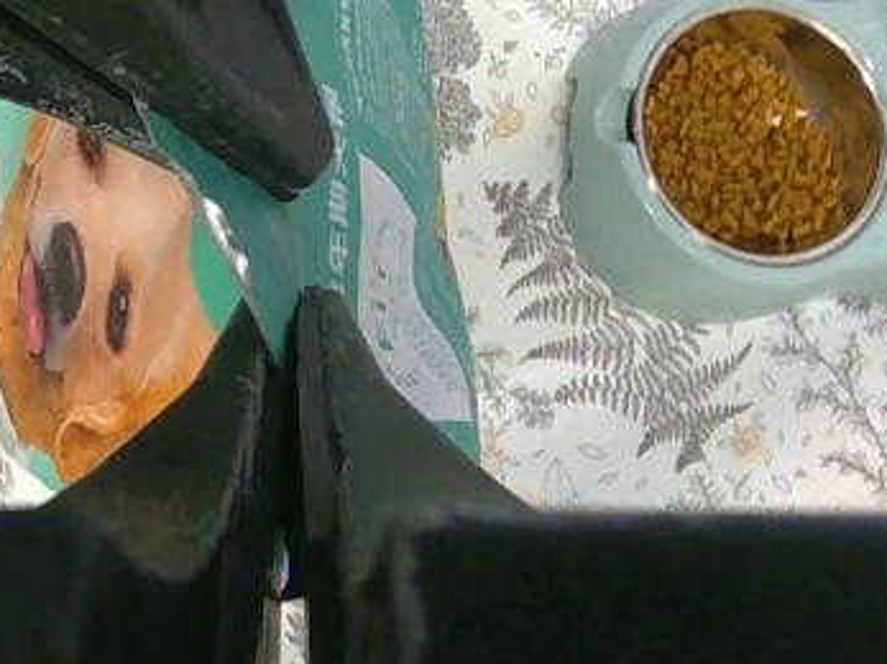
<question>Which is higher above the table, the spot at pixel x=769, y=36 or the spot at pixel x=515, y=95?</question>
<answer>The spot at pixel x=769, y=36.</answer>
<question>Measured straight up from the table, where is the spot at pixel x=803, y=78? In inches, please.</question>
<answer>1.2 inches.</answer>
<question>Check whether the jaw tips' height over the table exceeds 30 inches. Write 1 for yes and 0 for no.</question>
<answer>0.</answer>
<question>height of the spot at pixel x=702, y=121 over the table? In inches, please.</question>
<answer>1.1 inches.</answer>
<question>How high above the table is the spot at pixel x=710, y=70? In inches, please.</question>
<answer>1.2 inches.</answer>
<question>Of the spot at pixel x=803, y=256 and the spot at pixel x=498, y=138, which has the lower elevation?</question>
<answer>The spot at pixel x=498, y=138.</answer>
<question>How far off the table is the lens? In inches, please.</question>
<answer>19.3 inches.</answer>
